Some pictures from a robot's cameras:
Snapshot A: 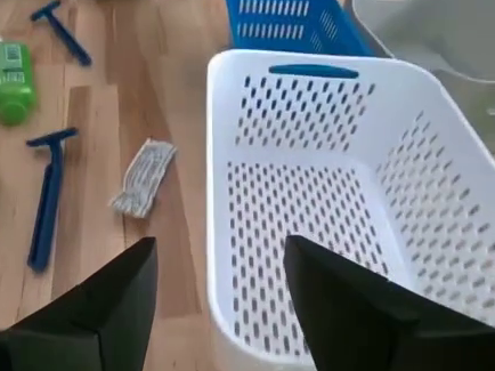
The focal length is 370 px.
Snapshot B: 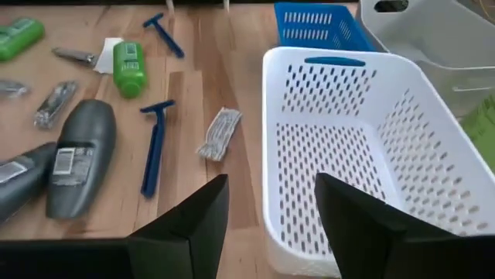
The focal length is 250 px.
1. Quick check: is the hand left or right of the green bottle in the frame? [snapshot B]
Right
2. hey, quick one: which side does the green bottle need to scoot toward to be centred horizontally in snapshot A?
Right
